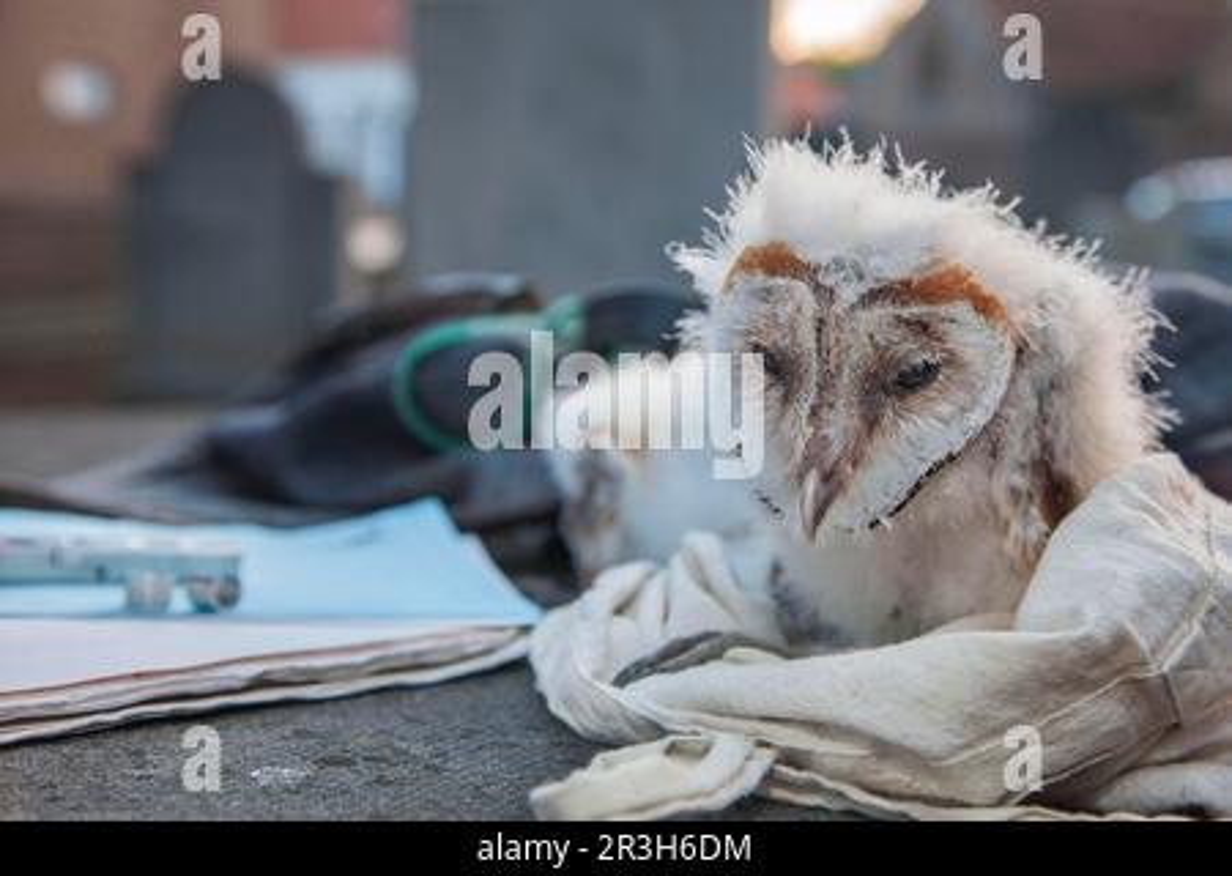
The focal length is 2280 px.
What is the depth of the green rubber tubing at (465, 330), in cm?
78.4
